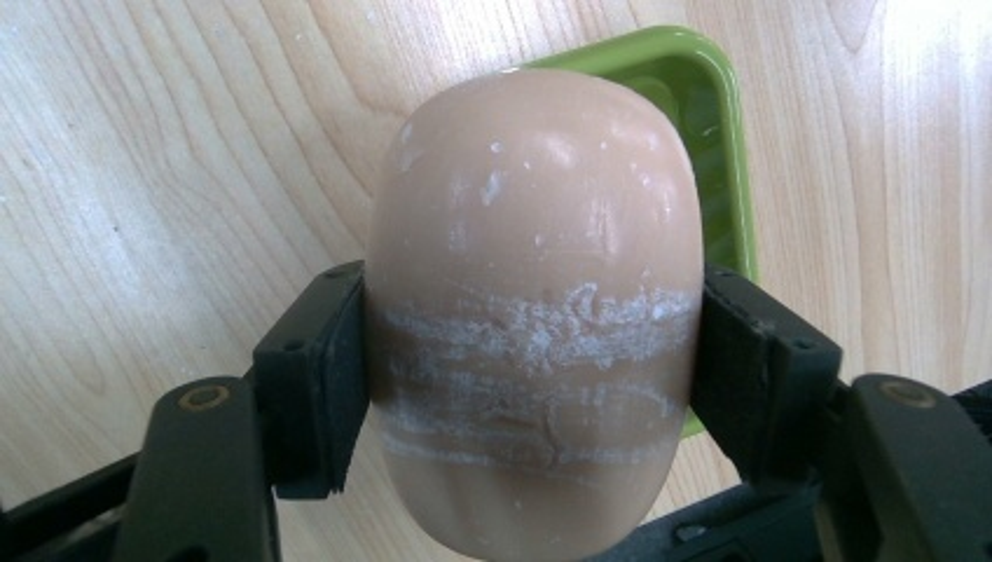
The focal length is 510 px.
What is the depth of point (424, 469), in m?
0.086
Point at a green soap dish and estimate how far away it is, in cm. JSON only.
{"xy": [663, 62], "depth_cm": 14.0}
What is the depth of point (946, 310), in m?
0.225
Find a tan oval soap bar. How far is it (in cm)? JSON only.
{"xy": [534, 258], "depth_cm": 7.1}
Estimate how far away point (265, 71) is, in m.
0.154
